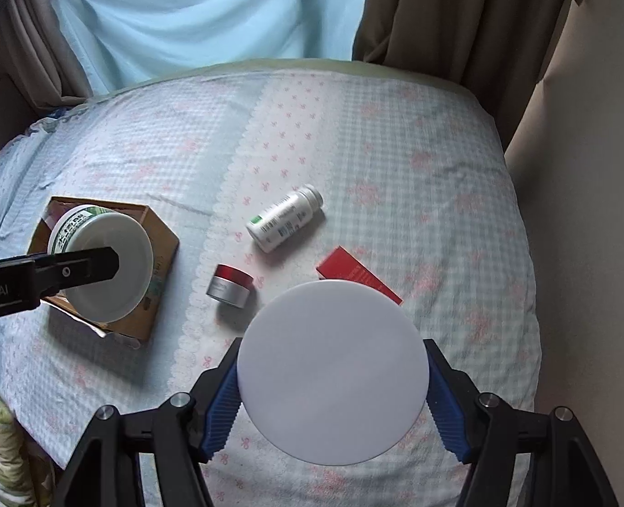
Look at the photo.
How much farther from the viewer is the surface at column 397, row 72 than the surface at column 202, row 157? A rough figure will do. 9 cm.
Which is further off, the surface at column 398, row 459 or the surface at column 348, row 421? I'd go with the surface at column 398, row 459.
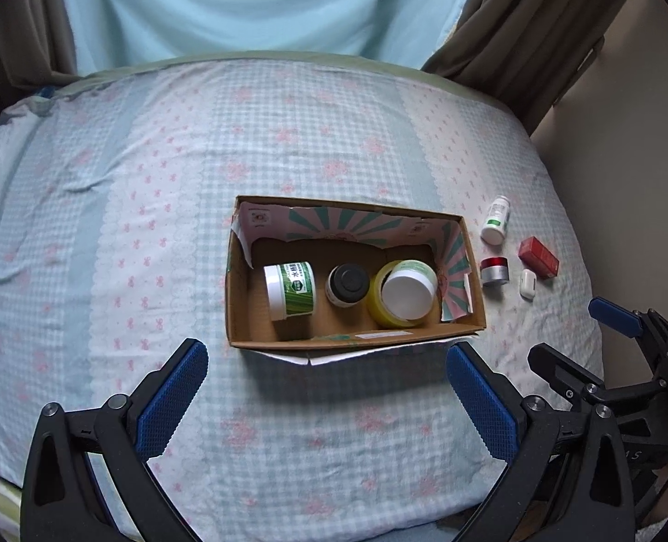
How much farther from the viewer is the surface at column 402, row 79 than the surface at column 106, row 124? A rough figure will do. 20 cm.
Which is further off, the surface at column 113, row 423 or the surface at column 99, row 155? I'd go with the surface at column 99, row 155.
